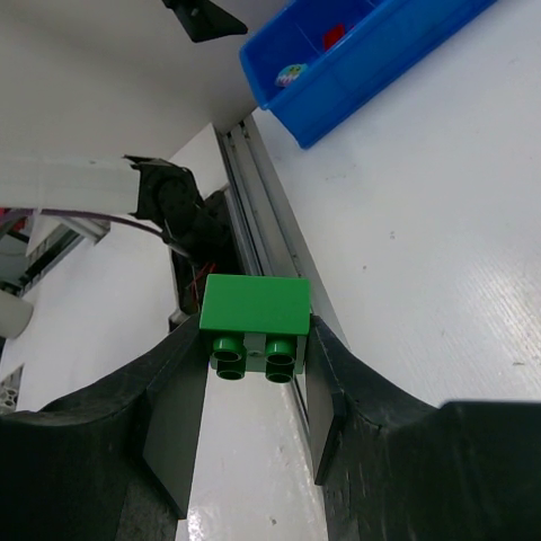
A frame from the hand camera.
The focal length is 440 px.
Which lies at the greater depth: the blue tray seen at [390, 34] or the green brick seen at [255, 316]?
the blue tray
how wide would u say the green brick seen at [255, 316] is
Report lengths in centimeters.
3.1 cm
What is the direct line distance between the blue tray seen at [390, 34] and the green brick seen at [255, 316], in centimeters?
47.4 cm
